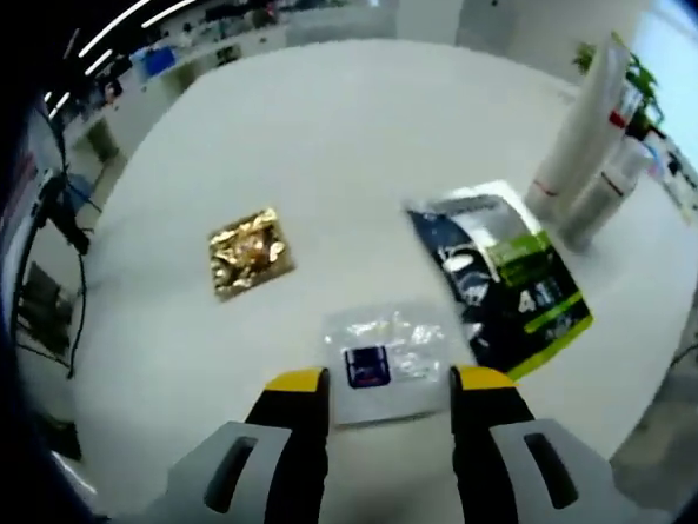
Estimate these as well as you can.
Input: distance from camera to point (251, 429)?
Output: 5.9 cm
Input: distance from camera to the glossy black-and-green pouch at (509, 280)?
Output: 15.4 cm
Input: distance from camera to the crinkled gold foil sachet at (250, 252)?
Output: 18.0 cm
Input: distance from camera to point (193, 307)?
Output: 15.9 cm
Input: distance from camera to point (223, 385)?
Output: 13.1 cm
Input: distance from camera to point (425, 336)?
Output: 14.2 cm
